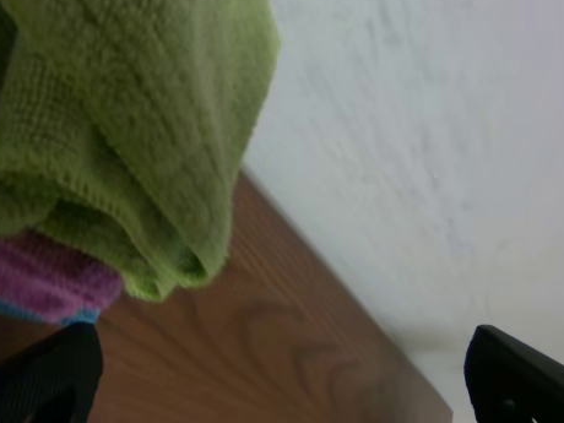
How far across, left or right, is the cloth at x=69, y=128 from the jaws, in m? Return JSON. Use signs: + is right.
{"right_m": -0.040}

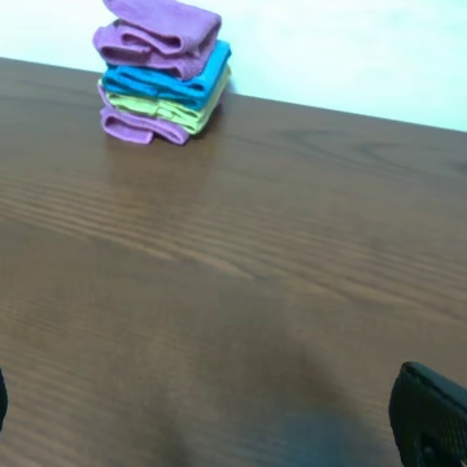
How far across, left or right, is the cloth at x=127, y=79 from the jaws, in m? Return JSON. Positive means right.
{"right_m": -0.072}

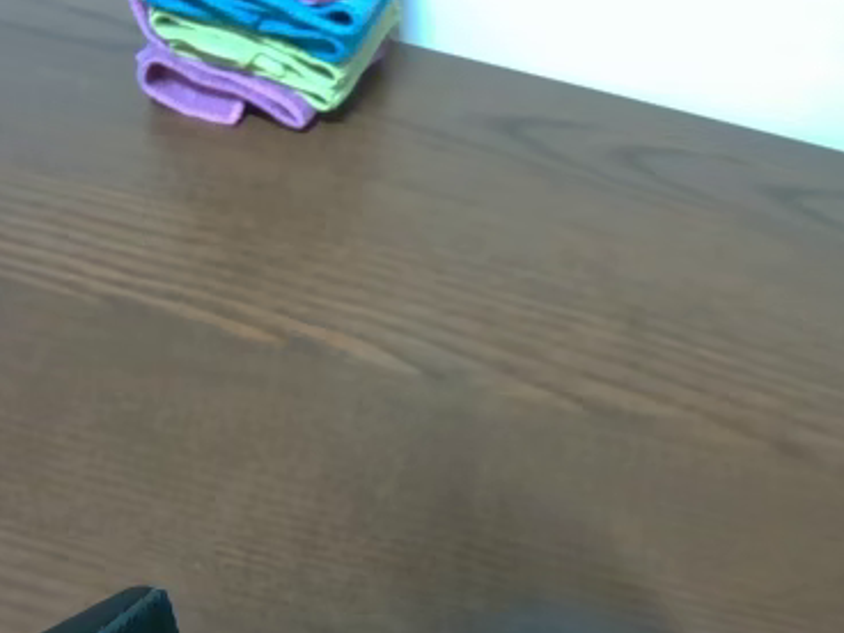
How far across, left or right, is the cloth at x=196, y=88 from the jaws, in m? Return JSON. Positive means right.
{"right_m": -0.188}

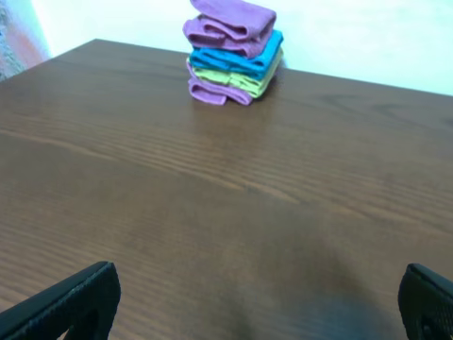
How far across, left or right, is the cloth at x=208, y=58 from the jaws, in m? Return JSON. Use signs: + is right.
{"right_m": -0.072}

